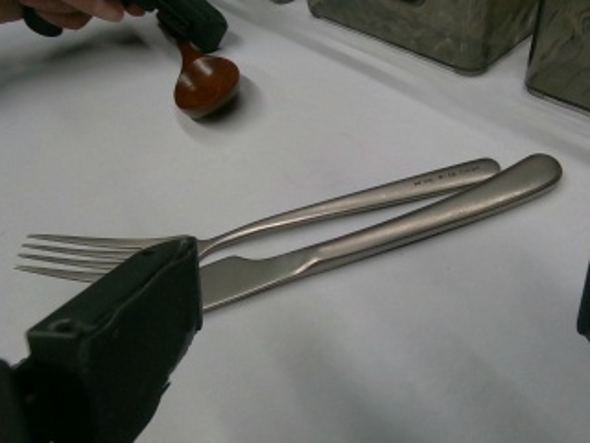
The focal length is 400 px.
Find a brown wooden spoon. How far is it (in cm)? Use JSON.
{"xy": [209, 78], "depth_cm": 22.6}
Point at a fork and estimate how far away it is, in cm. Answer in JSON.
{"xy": [107, 251], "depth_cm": 18.0}
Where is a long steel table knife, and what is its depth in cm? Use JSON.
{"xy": [235, 277], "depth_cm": 15.6}
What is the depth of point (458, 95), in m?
0.206
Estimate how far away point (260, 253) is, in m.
0.165
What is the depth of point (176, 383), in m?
0.137
